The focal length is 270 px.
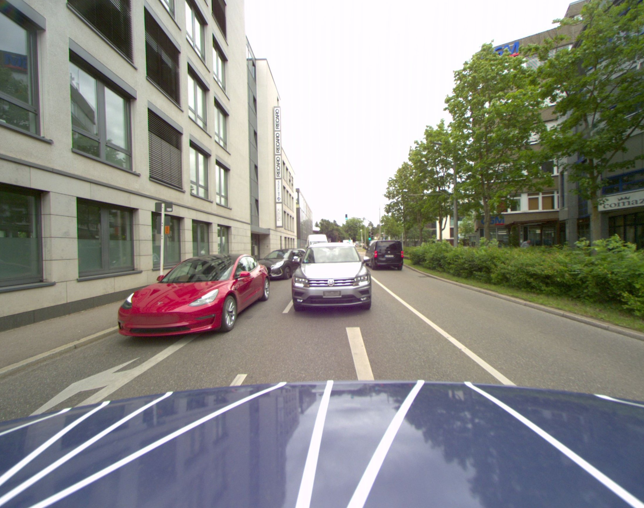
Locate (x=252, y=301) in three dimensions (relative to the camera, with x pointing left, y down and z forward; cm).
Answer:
(166, 115, 661)

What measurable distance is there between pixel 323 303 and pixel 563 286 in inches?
227

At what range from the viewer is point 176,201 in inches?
429

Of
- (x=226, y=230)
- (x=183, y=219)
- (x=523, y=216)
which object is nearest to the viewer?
(x=183, y=219)

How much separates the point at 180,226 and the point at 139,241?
2700mm

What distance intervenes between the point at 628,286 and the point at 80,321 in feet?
37.4

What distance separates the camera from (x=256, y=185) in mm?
27387

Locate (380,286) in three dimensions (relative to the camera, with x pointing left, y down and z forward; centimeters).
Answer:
(-234, 130, 1068)

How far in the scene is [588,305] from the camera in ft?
18.7

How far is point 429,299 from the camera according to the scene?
8.20m

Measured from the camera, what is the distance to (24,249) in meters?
5.84

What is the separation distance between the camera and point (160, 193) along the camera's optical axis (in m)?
9.87

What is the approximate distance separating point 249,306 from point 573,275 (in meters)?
7.56

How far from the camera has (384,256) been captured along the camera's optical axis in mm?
14754

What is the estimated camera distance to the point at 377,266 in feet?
49.3

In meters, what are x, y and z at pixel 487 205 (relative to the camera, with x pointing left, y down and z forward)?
(-11.90, -3.52, 18.78)

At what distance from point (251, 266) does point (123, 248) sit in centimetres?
442

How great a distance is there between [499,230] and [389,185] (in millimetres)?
19515

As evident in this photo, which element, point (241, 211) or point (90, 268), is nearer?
point (90, 268)

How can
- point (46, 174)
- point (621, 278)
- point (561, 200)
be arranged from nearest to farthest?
point (621, 278) < point (46, 174) < point (561, 200)

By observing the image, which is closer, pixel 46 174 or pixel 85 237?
pixel 46 174

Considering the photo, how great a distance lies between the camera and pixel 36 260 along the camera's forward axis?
19.6 ft

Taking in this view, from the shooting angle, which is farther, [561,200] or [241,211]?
[561,200]
